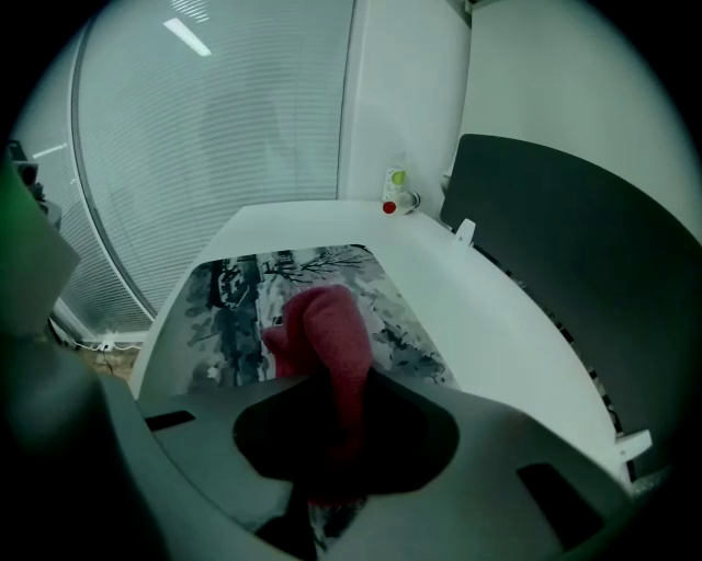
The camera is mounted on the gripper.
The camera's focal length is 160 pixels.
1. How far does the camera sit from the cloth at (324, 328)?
0.109 metres
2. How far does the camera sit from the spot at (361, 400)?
0.090 metres
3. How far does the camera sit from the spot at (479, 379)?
0.123 metres
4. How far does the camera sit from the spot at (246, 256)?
0.250 metres
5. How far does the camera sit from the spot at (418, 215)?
0.494 metres
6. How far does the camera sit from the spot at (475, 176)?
0.283 metres
